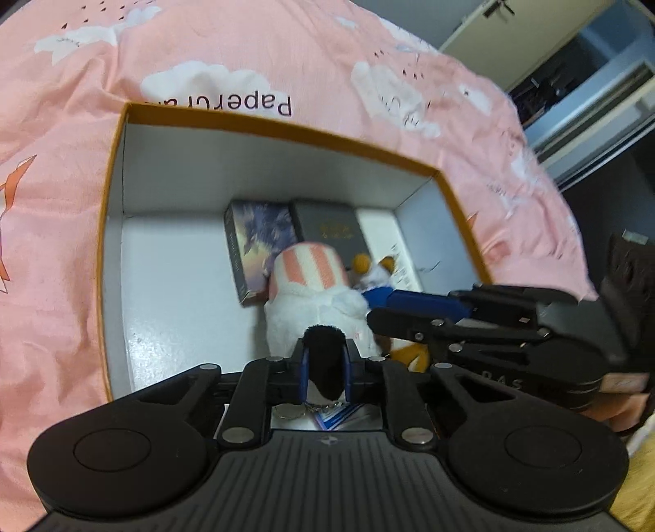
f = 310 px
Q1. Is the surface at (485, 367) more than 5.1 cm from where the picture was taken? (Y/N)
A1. Y.

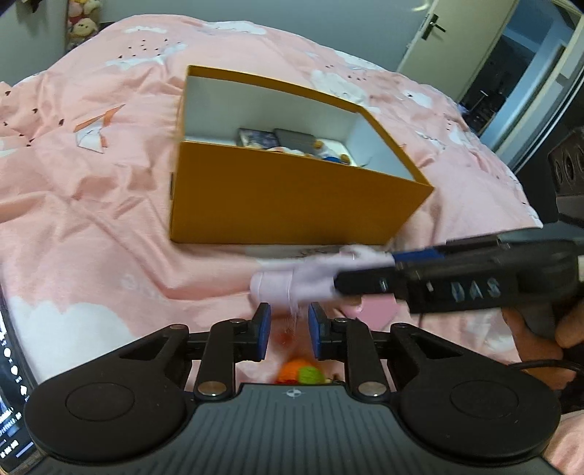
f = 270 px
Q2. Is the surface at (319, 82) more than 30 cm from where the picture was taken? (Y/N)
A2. Y.

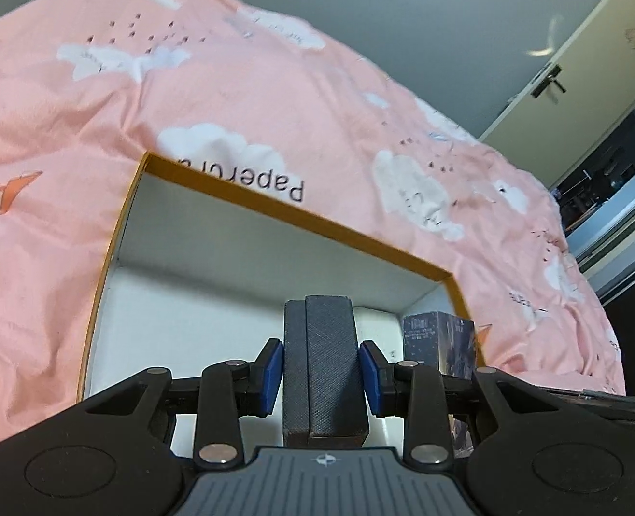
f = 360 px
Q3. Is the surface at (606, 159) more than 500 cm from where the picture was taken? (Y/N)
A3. N.

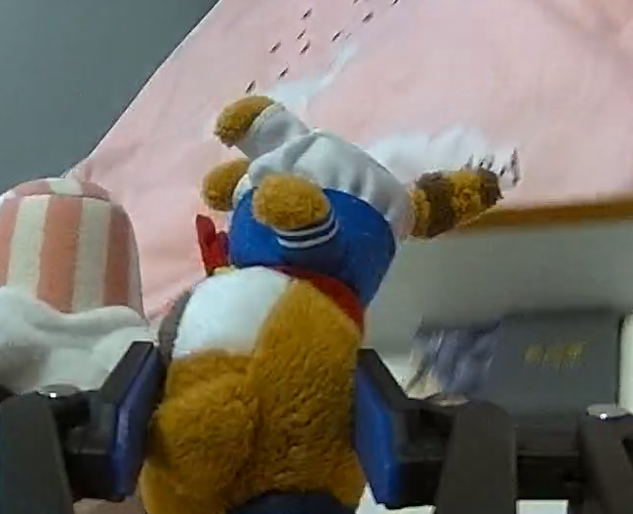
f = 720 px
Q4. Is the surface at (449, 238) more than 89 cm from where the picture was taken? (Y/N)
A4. N.

